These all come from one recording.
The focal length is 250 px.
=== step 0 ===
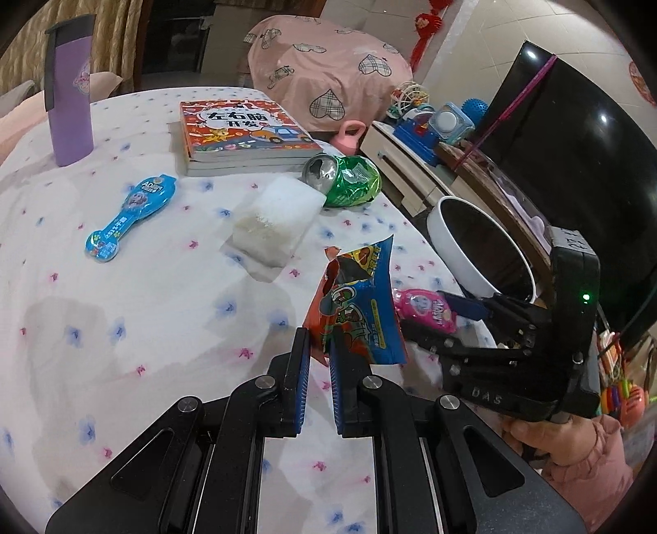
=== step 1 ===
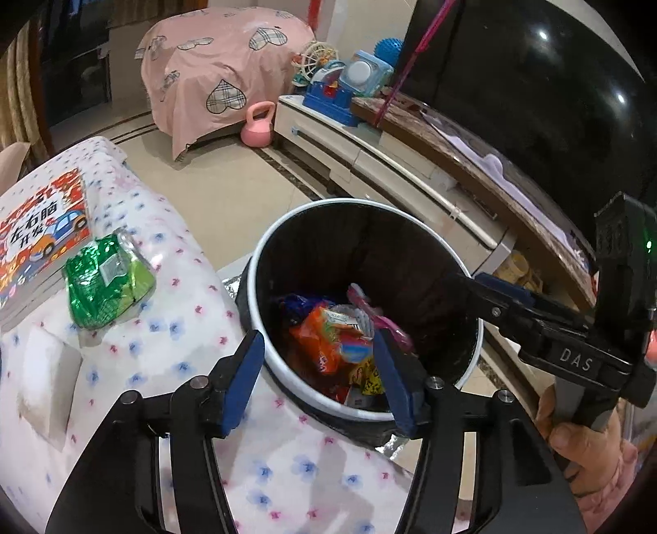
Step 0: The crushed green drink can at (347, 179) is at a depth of 0.248 m.
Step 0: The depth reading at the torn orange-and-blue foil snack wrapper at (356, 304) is 0.102 m.
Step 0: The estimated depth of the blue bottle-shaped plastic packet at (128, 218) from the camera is 0.163 m.
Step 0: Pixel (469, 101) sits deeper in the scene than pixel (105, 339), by 0.783 m.
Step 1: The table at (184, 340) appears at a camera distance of 0.158 m.
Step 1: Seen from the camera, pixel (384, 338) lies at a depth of 0.106 m.
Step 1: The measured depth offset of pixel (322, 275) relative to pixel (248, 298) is 0.129 m.
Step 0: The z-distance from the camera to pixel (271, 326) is 0.161 m.
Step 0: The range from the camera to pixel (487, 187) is 0.775 m.
